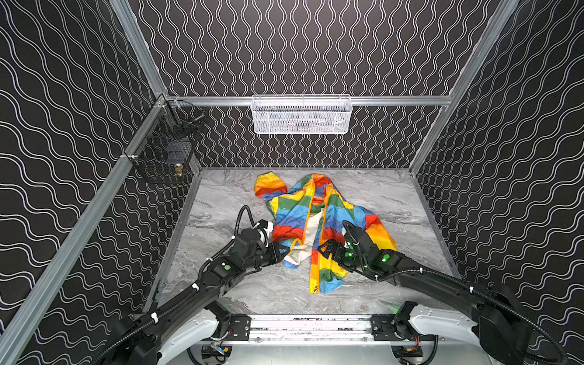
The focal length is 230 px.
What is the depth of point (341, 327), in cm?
77.0
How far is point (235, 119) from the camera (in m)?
1.046
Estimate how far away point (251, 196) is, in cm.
110.6
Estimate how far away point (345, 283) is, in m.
0.852
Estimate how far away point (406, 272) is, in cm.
54.8
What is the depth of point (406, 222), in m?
1.020
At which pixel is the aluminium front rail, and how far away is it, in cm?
(284, 330), 76.3 cm
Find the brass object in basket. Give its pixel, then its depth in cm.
(178, 166), 82.7 cm
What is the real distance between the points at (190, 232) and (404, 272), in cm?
84.3
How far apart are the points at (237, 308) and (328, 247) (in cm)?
39.0
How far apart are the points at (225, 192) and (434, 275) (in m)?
0.920
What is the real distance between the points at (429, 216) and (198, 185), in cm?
114.7
